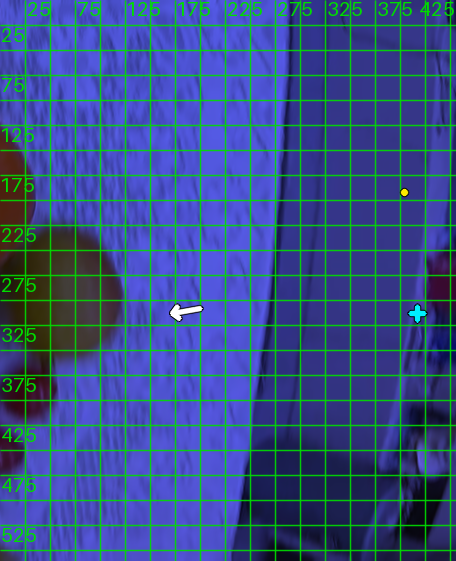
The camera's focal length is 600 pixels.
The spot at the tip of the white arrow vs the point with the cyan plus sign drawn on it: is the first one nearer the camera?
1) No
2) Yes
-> 2
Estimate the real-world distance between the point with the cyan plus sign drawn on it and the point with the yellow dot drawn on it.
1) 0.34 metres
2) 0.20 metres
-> 1
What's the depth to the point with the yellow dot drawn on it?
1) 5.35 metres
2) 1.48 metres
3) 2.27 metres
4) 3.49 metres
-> 2
